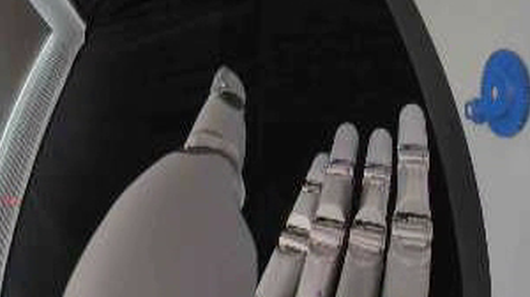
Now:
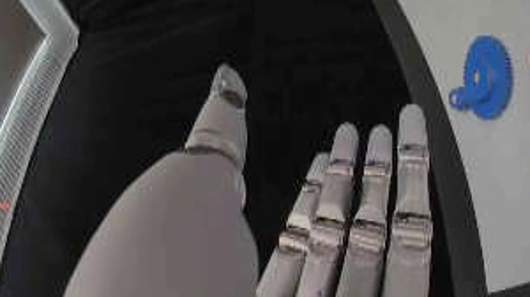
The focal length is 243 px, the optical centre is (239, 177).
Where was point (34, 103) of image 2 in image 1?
[40, 98]
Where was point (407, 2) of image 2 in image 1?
[422, 1]
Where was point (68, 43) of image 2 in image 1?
[74, 38]
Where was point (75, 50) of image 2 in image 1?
[81, 45]
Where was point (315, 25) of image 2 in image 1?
[324, 22]
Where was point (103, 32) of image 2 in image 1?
[110, 27]
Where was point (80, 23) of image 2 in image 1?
[87, 18]
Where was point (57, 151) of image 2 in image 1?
[63, 146]
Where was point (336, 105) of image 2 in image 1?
[342, 104]
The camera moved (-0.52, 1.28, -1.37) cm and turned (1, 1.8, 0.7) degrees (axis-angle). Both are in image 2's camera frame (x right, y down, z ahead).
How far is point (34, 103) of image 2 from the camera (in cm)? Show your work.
Same point in image 1: (40, 98)
Lens distortion: too large to triangulate
Estimated depth ≈ 126.8 cm
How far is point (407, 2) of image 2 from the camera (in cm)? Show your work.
Same point in image 1: (422, 1)
Lens distortion: too large to triangulate
Estimated depth ≈ 24.6 cm
